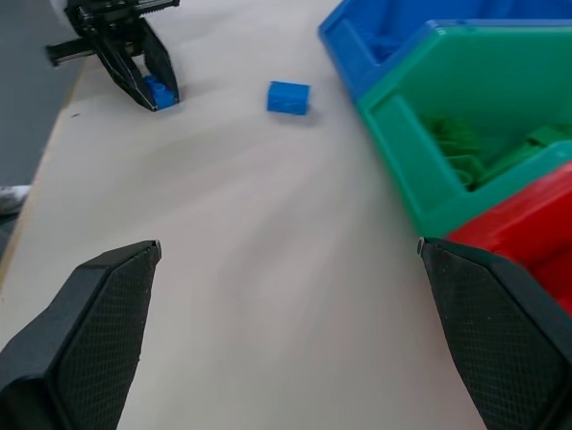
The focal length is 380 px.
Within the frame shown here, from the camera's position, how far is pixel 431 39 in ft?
0.746

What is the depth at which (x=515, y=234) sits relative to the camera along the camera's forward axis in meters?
0.162

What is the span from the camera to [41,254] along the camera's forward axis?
197 mm

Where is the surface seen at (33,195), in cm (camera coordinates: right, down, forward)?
(-14.9, -1.1, 21.8)

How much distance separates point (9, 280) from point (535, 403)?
21.7cm

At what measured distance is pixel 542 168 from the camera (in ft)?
0.525

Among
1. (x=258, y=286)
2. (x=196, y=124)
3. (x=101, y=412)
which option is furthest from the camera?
(x=196, y=124)

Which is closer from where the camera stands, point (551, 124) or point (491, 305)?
point (491, 305)

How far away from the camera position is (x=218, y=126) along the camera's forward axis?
28.3 cm

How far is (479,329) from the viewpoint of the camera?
0.250 ft

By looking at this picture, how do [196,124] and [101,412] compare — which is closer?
[101,412]

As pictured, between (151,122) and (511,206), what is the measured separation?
233mm

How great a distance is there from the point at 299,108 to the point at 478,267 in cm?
23.6

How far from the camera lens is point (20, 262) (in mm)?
192

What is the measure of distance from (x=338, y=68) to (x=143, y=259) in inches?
10.10

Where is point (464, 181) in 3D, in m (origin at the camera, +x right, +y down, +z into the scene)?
(0.105, -0.020, 0.227)

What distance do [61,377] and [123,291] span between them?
23 millimetres

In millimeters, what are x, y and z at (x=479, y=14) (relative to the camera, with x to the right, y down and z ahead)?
(171, -177, 342)

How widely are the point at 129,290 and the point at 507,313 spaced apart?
0.073 m

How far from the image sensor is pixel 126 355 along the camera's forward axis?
7.5 centimetres

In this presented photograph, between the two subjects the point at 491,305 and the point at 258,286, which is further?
the point at 258,286

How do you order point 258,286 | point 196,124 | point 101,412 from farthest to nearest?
point 196,124 → point 258,286 → point 101,412

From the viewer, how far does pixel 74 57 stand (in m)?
0.298
